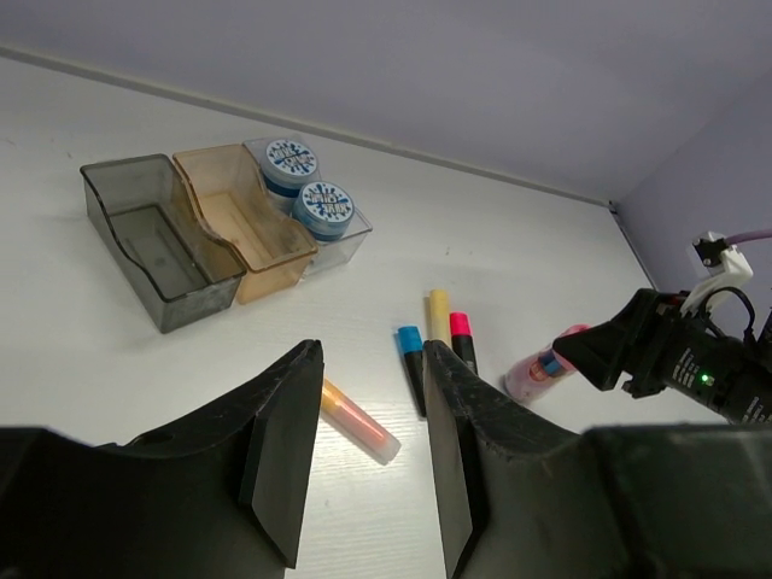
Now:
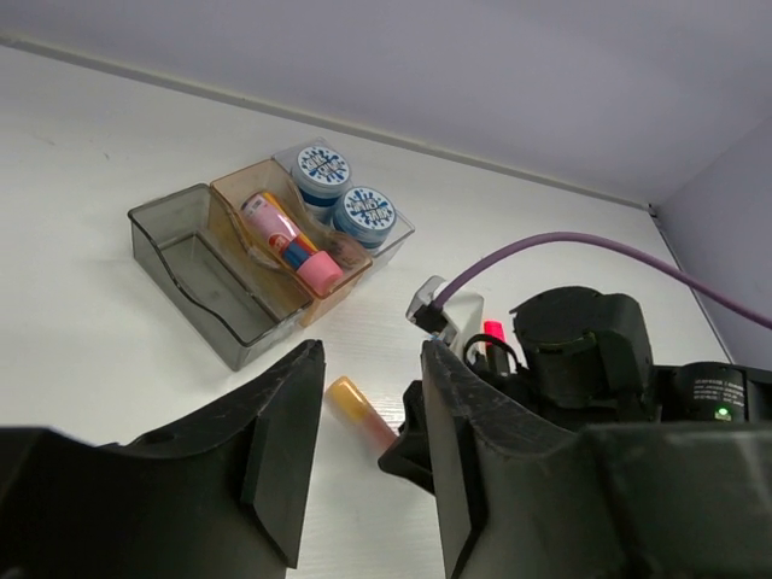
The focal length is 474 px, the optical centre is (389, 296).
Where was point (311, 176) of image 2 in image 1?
[276, 165]
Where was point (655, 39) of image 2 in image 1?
[607, 40]
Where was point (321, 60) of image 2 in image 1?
[285, 59]
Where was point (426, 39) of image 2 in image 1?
[387, 38]
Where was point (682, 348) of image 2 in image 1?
hidden
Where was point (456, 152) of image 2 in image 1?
[421, 151]
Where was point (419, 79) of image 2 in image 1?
[382, 78]
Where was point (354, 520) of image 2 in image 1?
[320, 505]
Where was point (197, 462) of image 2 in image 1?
on the gripper
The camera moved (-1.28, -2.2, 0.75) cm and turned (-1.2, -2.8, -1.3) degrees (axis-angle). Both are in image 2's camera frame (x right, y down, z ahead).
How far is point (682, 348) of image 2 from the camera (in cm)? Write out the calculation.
Same point in image 1: hidden, so can't triangulate
Estimated depth: about 73.5 cm
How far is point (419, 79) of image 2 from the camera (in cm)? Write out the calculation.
Same point in image 1: (382, 78)
Lens distortion: small
Corrected for the turn = (382, 78) rotated by (1.2, 2.8, 1.3) degrees = (410, 66)
Shift in y = 66 - 79 = -13 px
Pixels from centre = 66 - 296 = -230 px
Depth = (focal length * move down - pixels from centre * move ahead) / shift = (474 * (-2.2) - (-230) * 0.75) / (-13) = (-1042.8 - (-172.5)) / (-13) = -870.3 / (-13) = 66.9 cm
